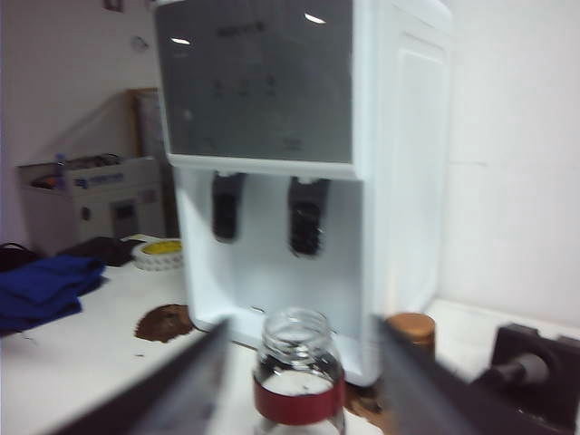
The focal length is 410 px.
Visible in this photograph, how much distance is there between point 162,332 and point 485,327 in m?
0.407

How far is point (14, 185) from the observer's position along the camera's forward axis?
1892 mm

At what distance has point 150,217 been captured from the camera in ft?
6.454

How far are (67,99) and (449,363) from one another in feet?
7.007

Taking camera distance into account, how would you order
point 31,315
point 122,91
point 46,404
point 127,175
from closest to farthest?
point 46,404, point 31,315, point 127,175, point 122,91

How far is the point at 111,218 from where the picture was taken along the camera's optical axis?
1.814 meters

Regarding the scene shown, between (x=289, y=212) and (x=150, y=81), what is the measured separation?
6.941 ft

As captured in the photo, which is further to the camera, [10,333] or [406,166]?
[10,333]

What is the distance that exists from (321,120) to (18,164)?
6.631 feet

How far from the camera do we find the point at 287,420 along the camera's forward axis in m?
0.263

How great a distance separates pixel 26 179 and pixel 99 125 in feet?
1.460

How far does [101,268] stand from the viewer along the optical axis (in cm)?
66.3

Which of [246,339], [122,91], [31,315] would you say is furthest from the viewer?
[122,91]

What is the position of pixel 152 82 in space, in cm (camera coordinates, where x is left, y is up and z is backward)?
(77.1, 72.4, -224.1)

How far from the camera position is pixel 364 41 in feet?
1.051

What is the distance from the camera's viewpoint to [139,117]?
2126 mm

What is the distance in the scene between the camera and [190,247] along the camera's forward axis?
1.628ft

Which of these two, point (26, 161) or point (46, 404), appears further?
point (26, 161)

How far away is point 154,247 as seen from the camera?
0.796 m

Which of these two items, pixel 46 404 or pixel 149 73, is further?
pixel 149 73

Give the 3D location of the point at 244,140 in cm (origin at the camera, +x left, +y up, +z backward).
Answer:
(5.0, 7.5, -40.4)

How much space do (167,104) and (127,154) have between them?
1962 mm

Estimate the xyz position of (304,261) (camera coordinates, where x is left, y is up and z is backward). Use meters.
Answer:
(-0.010, -0.051, -0.467)
